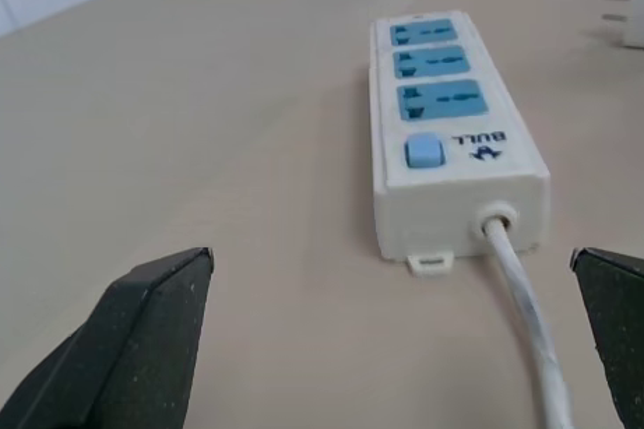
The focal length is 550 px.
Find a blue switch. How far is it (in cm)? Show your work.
Position in the image: (425, 154)
Endpoints: (405, 150), (442, 150)
Size in the image = 442 − 405 = 37 px
Physical size ≈ 1.2 cm
Distance = focal length × physical size / size in the image = 550 × 1.2 / 37 = 17.8 cm
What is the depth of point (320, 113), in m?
0.300
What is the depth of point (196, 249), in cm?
9.8
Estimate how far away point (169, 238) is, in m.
0.229
